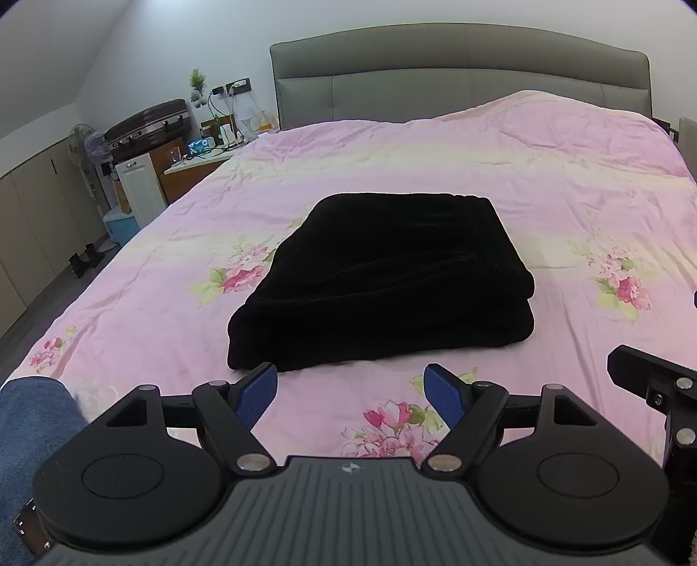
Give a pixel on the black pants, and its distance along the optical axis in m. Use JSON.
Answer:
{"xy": [384, 279], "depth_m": 0.306}

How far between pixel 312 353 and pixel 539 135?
3.276ft

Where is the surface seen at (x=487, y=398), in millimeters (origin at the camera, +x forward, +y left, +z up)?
(85, -39, -32)

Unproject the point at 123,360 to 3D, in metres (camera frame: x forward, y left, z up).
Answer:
(0.356, 0.314, -0.099)

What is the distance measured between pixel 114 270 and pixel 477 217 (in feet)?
2.253

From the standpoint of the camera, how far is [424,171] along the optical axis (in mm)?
735

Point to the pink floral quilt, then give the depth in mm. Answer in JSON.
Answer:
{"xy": [566, 183], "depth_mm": 611}

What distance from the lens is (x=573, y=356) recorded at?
0.947 feet

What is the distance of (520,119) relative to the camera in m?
0.897

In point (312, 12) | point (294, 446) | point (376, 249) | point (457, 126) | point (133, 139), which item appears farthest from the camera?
point (133, 139)

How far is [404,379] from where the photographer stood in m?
0.295

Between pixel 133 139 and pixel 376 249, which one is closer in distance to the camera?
pixel 376 249

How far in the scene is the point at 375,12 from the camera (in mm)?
1140

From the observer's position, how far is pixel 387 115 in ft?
4.141

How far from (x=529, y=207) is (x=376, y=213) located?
34.8 cm

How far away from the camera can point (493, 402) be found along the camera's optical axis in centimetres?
8.3

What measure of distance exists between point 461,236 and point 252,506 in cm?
36.0

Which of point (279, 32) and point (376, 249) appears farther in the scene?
point (279, 32)

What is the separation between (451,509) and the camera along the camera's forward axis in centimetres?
4.6
